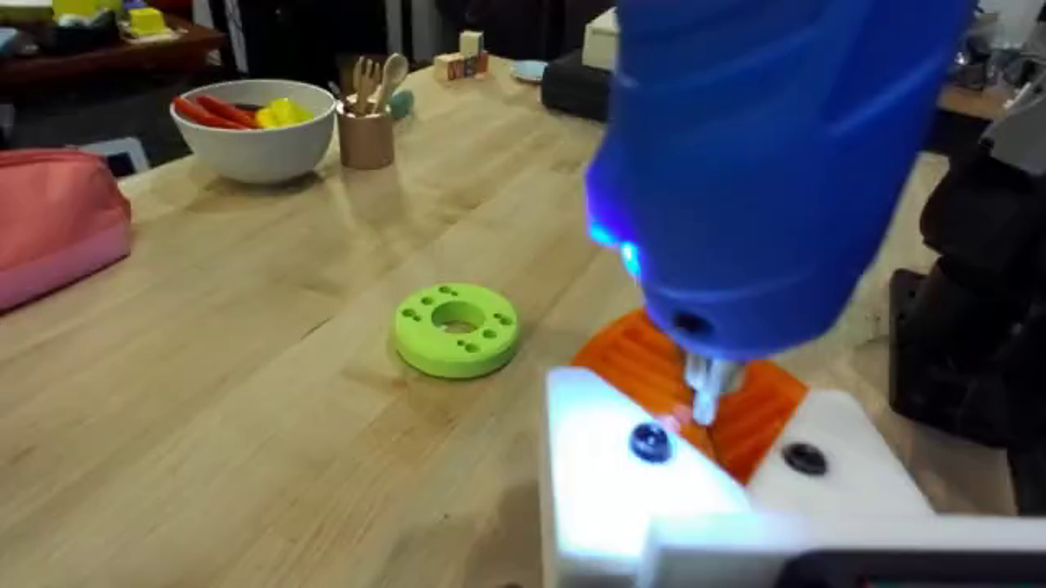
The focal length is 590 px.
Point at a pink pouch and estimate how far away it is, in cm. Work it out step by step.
Position in the image: (58, 221)
Opposite edges: (66, 149), (66, 286)
Size in pixels = 286 - 149 = 137 px
Physical size ~ 10.7 cm
Distance from the camera = focal length * physical size / size in pixels = 590 * 10.7 / 137 = 46.1 cm
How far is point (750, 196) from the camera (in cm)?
9.5
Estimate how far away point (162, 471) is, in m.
0.33
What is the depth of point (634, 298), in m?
0.49
